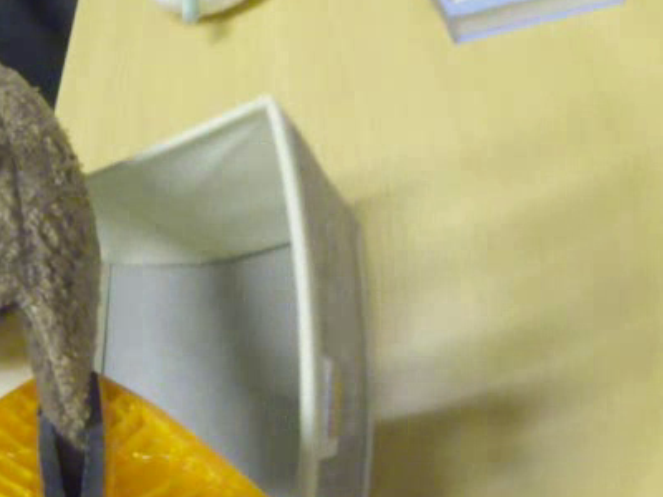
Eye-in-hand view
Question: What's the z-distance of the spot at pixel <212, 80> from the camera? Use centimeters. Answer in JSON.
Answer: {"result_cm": 48}

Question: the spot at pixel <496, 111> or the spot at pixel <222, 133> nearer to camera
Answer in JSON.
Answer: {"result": "spot at pixel <222, 133>"}

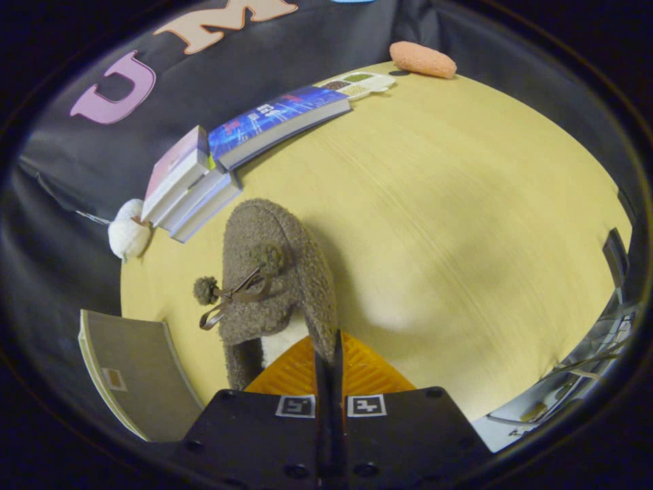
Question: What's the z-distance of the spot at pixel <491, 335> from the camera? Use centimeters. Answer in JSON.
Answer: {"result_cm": 16}

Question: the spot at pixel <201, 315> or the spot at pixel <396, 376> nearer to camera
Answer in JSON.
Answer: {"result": "spot at pixel <396, 376>"}

